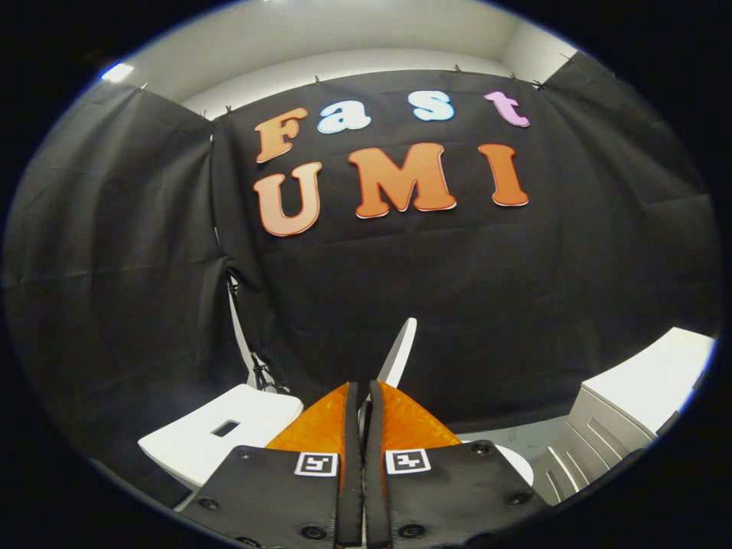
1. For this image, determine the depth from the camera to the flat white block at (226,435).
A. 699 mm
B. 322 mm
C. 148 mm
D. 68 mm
B. 322 mm
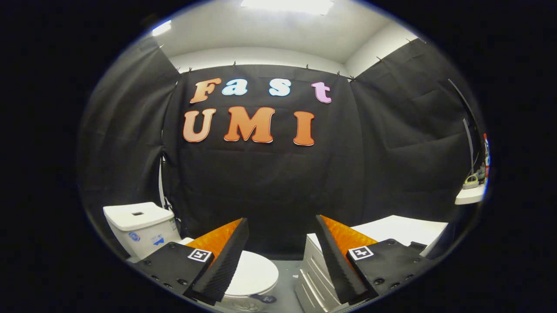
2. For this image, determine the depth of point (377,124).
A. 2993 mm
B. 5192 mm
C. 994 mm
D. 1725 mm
C. 994 mm
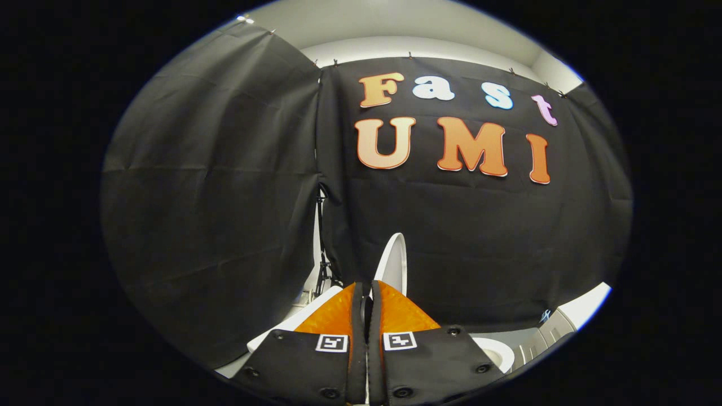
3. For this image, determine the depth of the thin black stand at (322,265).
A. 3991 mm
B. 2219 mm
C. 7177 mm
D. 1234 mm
D. 1234 mm
